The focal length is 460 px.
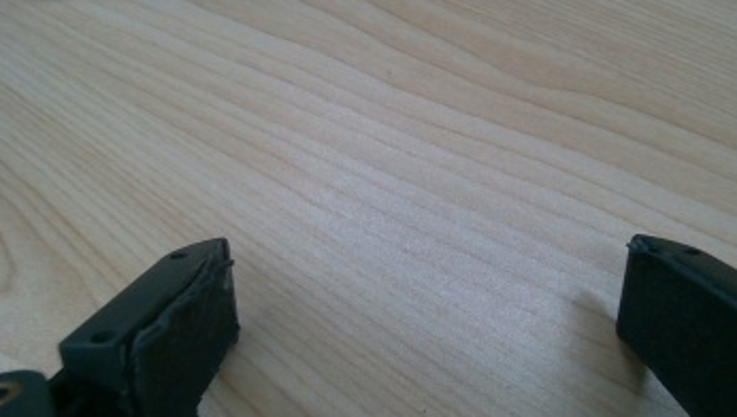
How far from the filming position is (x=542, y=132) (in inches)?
5.00

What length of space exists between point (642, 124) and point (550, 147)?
0.029 meters

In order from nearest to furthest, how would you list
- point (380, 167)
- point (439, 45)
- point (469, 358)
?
point (469, 358) → point (380, 167) → point (439, 45)

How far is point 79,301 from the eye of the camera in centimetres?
10.7

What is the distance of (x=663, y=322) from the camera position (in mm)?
73

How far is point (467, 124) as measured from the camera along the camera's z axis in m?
0.129

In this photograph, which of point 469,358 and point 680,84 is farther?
point 680,84

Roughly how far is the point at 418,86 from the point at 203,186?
0.066 metres

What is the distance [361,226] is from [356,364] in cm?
3.3

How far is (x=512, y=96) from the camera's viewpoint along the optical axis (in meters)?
0.134

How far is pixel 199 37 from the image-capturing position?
0.493 ft

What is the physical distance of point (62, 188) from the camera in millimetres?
123

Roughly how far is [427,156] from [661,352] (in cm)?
7.1

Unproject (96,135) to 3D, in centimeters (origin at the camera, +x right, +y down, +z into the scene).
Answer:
(-7.5, -2.0, 13.2)

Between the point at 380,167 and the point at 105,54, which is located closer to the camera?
the point at 380,167

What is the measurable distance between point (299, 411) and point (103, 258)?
0.198 feet

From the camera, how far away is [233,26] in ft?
0.501

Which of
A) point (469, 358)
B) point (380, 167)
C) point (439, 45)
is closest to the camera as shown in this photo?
point (469, 358)

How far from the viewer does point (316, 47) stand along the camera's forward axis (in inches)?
5.76

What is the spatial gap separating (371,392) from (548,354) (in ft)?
0.127

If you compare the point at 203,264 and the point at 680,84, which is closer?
the point at 203,264

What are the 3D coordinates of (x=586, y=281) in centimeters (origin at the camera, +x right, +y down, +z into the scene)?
(5.1, 1.7, 10.5)

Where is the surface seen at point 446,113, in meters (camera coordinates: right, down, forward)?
(0.022, -0.027, 0.131)
